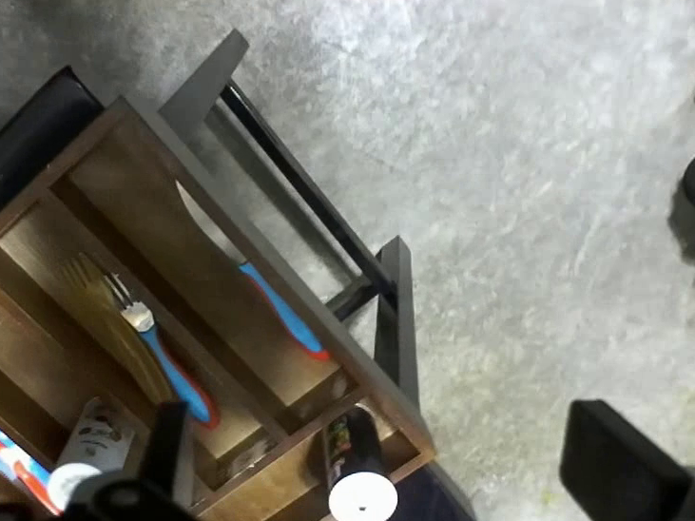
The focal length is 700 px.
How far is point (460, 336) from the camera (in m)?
1.244
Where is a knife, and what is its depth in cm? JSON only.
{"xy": [290, 320], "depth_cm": 47.4}
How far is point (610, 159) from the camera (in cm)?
111.2
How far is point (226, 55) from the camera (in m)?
0.906
